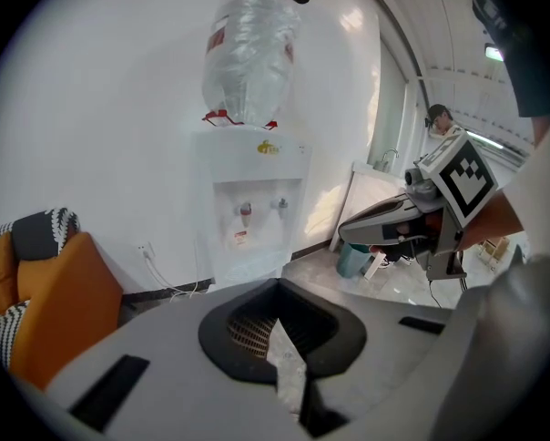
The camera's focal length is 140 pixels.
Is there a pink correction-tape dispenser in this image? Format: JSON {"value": false}
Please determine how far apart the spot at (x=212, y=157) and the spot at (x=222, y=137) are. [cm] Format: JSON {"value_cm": 4.0}
